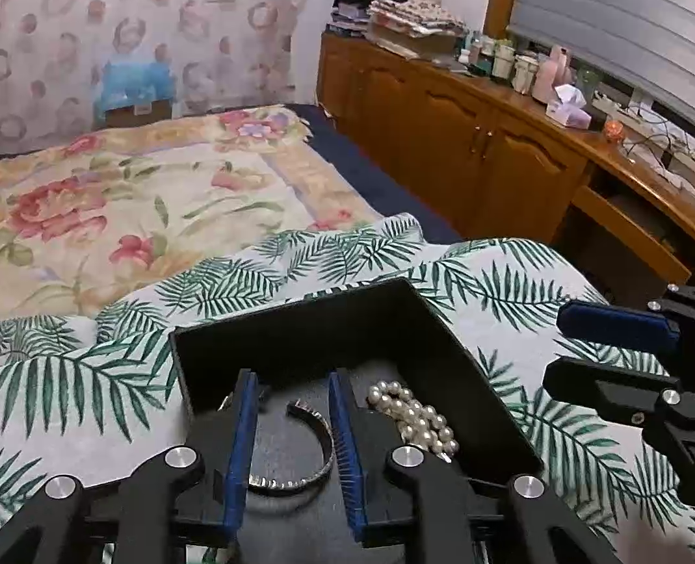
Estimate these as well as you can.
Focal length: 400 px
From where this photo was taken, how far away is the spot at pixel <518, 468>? 6.3 inches
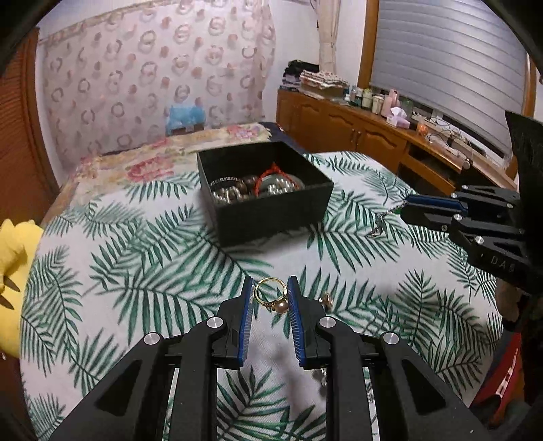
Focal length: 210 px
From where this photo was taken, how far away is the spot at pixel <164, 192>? 10.8 inches
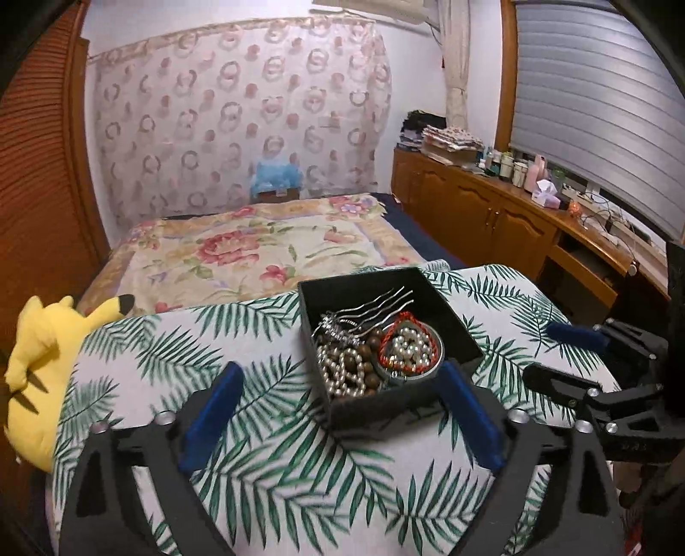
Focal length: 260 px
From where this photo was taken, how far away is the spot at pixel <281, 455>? 6.7 inches
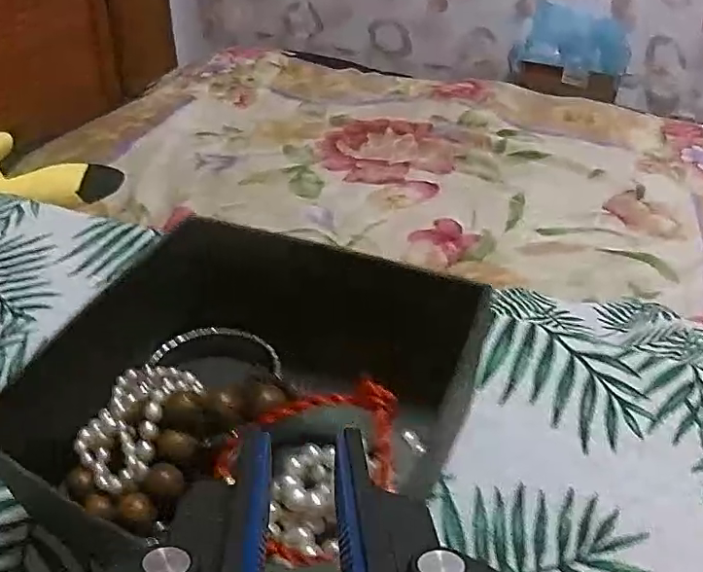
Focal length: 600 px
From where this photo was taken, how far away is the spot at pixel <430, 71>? 78.0 inches
